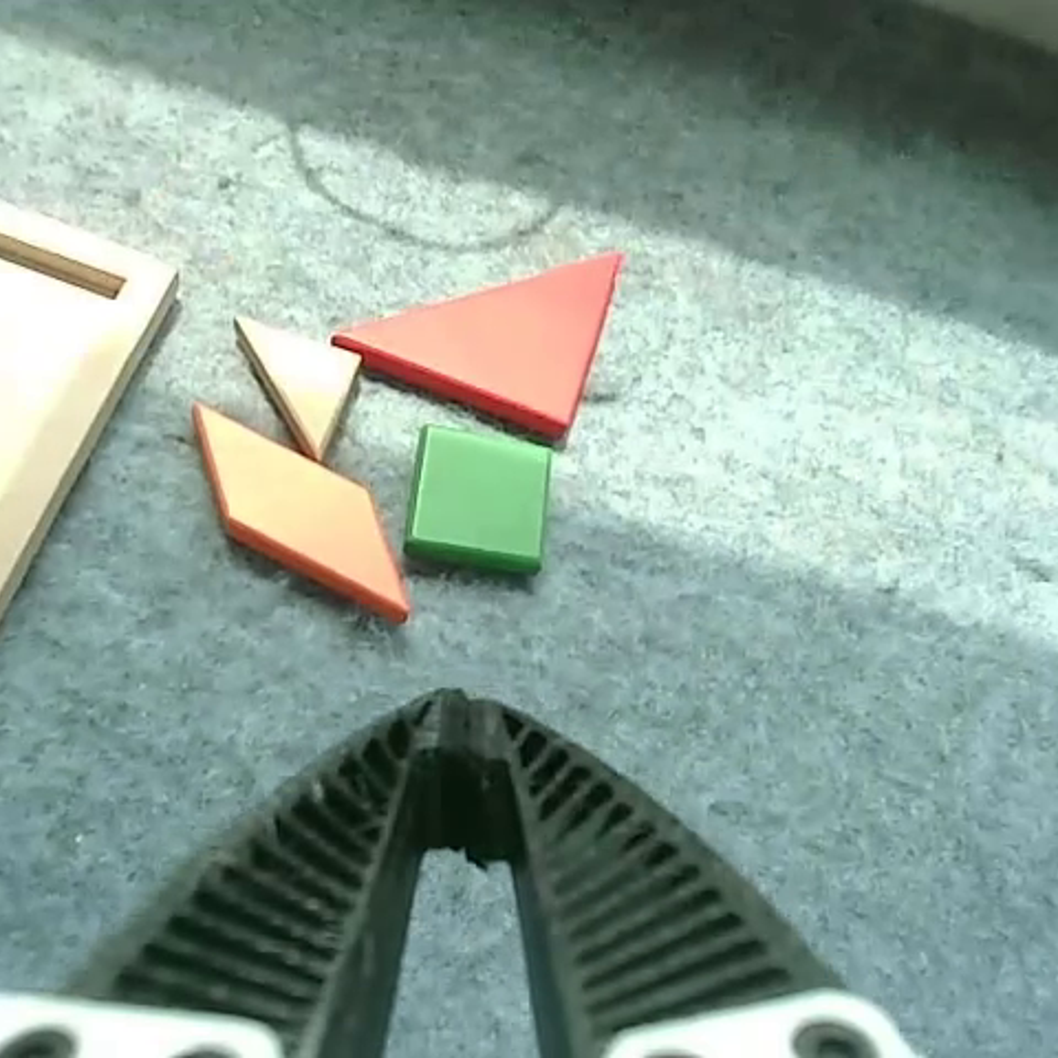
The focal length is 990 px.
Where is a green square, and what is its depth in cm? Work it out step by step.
Position in the image: (479, 501)
Endpoints: (411, 491), (544, 511)
Apparent size = √((544 − 411)² + (511 − 491)²) = 134 px
Actual size ≈ 3.5 cm
Distance from the camera = focal length × actual size ÷ apparent size = 990 × 3.5 ÷ 134 = 25.9 cm
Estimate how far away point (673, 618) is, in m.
0.27
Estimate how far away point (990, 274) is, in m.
0.36
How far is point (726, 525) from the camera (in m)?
0.28
